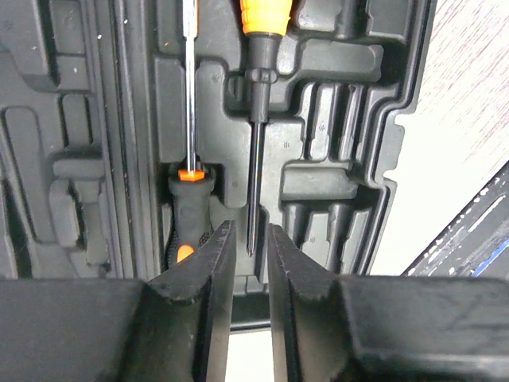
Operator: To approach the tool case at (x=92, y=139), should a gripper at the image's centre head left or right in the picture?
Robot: left
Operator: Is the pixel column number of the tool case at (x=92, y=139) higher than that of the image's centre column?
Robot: no
